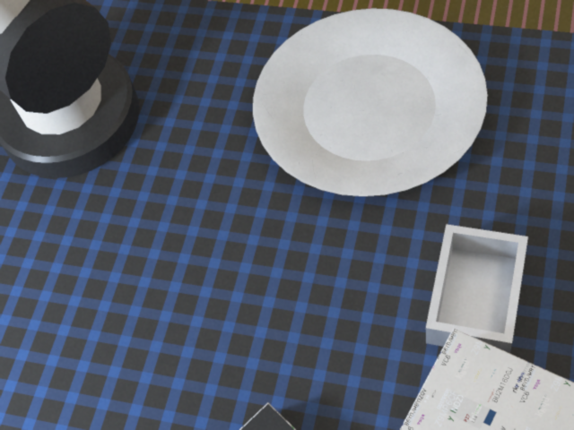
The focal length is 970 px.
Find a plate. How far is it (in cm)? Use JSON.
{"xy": [369, 102], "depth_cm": 93.4}
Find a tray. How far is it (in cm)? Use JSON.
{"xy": [477, 286], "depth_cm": 82.2}
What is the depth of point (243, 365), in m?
0.816
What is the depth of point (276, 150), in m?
0.904
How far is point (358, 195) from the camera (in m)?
0.865
